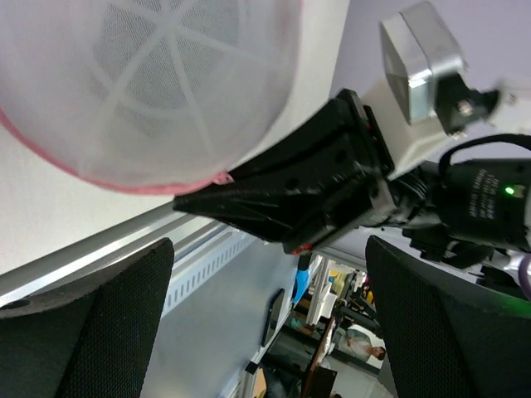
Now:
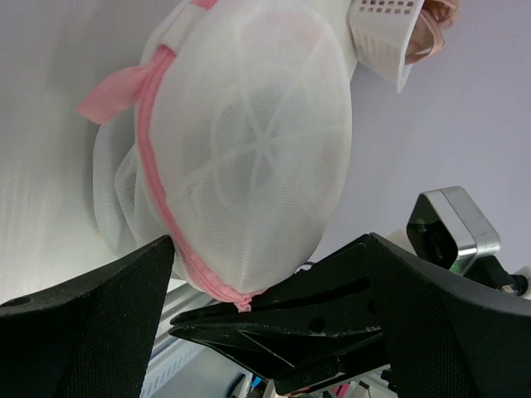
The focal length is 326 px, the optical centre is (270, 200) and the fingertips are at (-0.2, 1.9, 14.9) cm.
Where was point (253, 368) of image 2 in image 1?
[262, 234]
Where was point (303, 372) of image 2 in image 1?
[301, 231]
